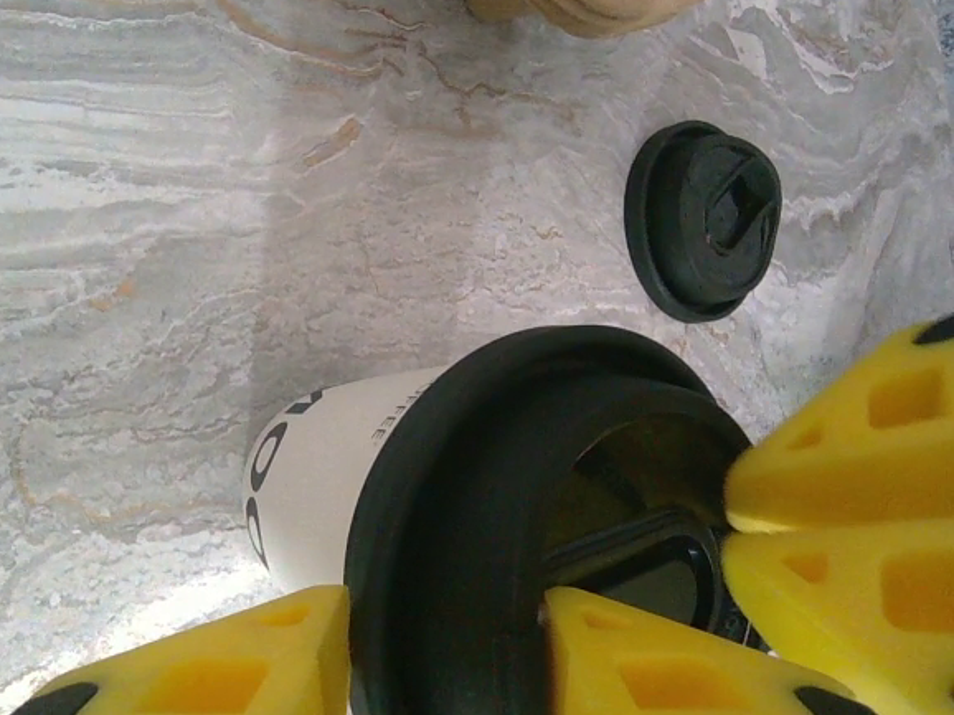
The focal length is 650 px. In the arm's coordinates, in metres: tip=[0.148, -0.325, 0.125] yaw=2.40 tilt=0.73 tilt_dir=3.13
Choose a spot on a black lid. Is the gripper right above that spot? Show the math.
Black lid: at (459, 527)
Where the gripper would land: (443, 622)
Gap right in the image ~ 0.001 m
Gap up in the image ~ 0.014 m
Image right, in the arm's axes = (cos(yaw), sin(yaw)) = (cos(2.40), sin(2.40)) = (-0.737, 0.675)
Image up, in the arm's axes = (-sin(yaw), cos(yaw)) = (-0.675, -0.737)
Move = gap right * image right + gap up * image up = 0.001 * (-0.737, 0.675) + 0.014 * (-0.675, -0.737) = (-0.010, -0.010) m
Goal = tip + move = (0.148, -0.325) + (-0.010, -0.010) = (0.138, -0.335) m
Distance to move = sqrt((-0.010)**2 + (-0.010)**2) = 0.014 m
Lined up (within 0.02 m)? 0.014 < 0.02, so yes
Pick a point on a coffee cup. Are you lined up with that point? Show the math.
Coffee cup: at (311, 478)
Where the gripper would land: (443, 622)
Gap right in the image ~ 0.003 m
Gap up in the image ~ 0.015 m
Image right, in the arm's axes = (cos(yaw), sin(yaw)) = (cos(2.40), sin(2.40)) = (-0.737, 0.675)
Image up, in the arm's axes = (-sin(yaw), cos(yaw)) = (-0.675, -0.737)
Move = gap right * image right + gap up * image up = 0.003 * (-0.737, 0.675) + 0.015 * (-0.675, -0.737) = (-0.012, -0.009) m
Goal = tip + move = (0.148, -0.325) + (-0.012, -0.009) = (0.136, -0.334) m
Distance to move = sqrt((-0.012)**2 + (-0.009)**2) = 0.015 m
Lined up (within 0.02 m)? 0.015 < 0.02, so yes
